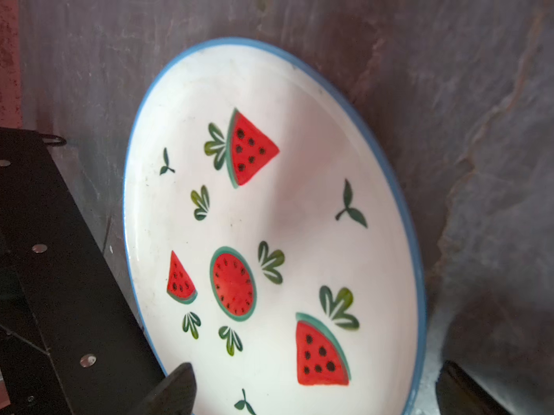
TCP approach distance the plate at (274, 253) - 5.4 centimeters
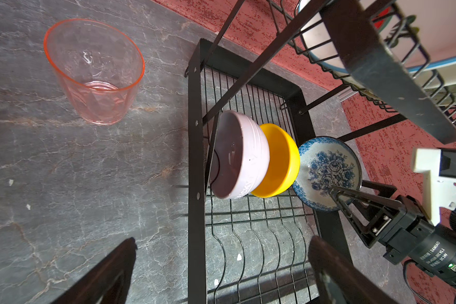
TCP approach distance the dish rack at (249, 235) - 14.1 centimeters
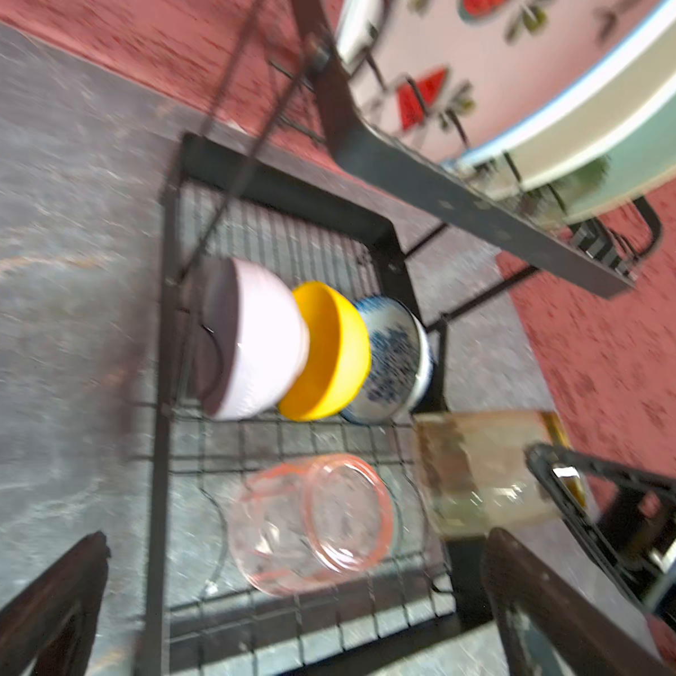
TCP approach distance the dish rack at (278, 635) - 9.7 centimeters
